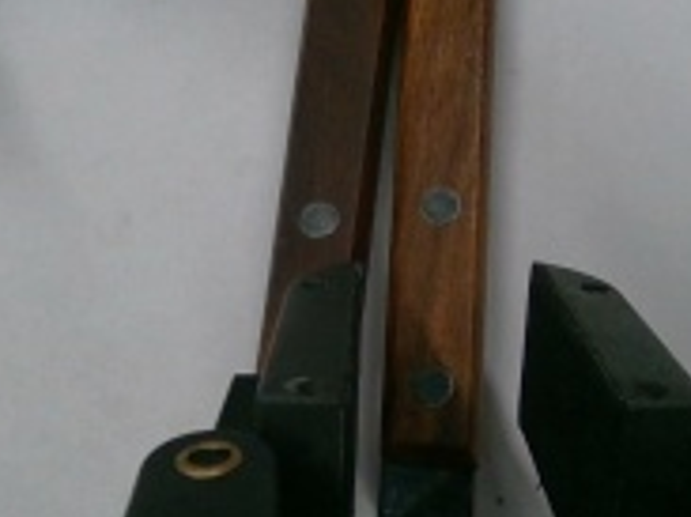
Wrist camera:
Question: If you measured from the camera, would point (594, 424) or point (1, 32) be closer? Use a full sentence.
Answer: Of point (1, 32) and point (594, 424), the one nearer the lens is point (594, 424).

Question: What is the depth value of point (500, 466)? Roughly is fine. Use a full sentence.
Answer: The distance from the camera to point (500, 466) is 0.11 m.

Question: Point (515, 307) is how far from the camera? Roughly is fine. Use a full sentence.
Answer: From the look of it, point (515, 307) is 0.12 m from the camera.

Question: Less than 0.054 m between the lens and point (466, 360)?
Answer: no

